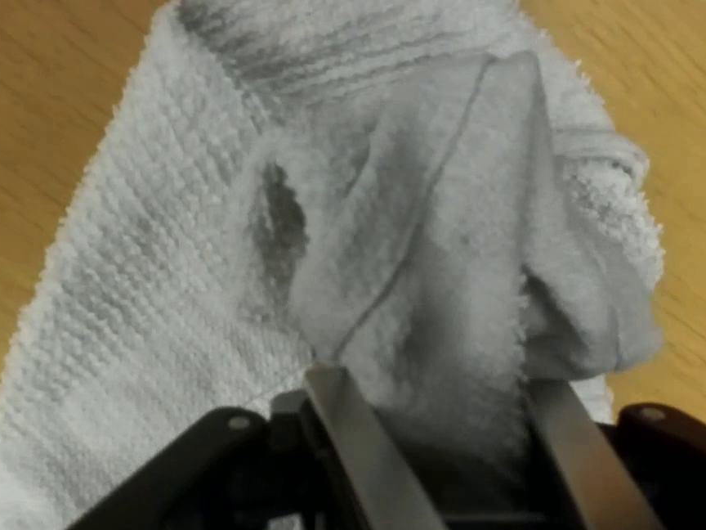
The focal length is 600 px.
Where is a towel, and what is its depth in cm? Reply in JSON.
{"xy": [357, 205], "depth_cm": 13.1}
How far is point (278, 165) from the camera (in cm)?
14.8
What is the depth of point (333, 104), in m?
0.15
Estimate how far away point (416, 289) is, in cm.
12.5
